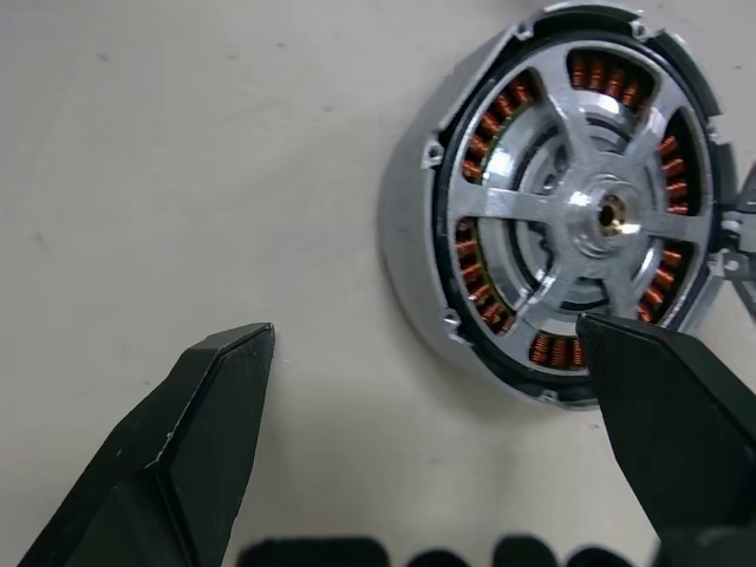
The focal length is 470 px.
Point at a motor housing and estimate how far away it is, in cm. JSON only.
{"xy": [415, 255], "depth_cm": 10.5}
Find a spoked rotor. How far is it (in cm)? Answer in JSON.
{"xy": [590, 212], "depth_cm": 10.8}
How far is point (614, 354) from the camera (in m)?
0.088
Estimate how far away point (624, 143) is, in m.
0.111
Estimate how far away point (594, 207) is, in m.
0.108
